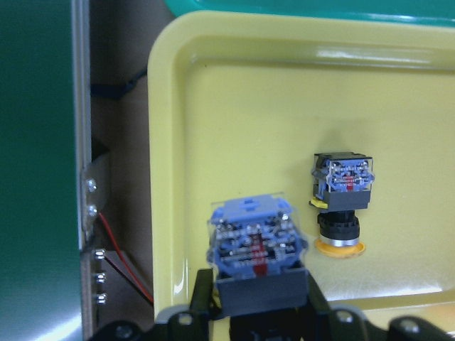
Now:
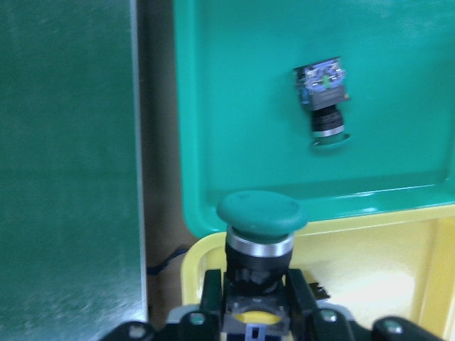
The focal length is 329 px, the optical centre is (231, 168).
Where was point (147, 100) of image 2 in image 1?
out of view
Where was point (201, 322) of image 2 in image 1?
on the gripper
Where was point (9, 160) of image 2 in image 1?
out of view
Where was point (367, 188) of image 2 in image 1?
[425, 11]
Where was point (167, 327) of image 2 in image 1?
on the gripper
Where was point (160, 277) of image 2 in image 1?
[120, 105]
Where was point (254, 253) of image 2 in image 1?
out of view
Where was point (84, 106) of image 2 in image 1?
out of view
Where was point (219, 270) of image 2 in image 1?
on the gripper
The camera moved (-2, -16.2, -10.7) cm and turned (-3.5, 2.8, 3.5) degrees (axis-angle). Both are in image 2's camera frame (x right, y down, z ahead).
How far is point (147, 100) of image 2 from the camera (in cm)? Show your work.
Match in image 1: out of view, so can't triangulate
Depth: about 28.3 cm
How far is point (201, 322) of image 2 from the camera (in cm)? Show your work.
Match in image 1: it moves with the camera, so can't triangulate
Depth: about 11.0 cm
